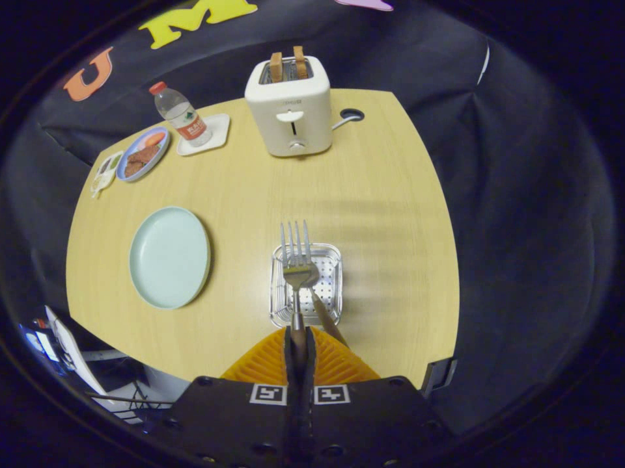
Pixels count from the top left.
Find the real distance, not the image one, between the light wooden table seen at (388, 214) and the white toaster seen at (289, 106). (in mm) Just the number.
251
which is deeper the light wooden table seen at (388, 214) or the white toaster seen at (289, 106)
light wooden table
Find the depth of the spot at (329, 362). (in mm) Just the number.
89
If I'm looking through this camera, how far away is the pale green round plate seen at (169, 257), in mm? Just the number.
327
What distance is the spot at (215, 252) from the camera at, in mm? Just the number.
332
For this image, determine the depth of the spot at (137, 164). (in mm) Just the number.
389
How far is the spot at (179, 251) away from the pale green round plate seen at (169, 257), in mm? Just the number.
27
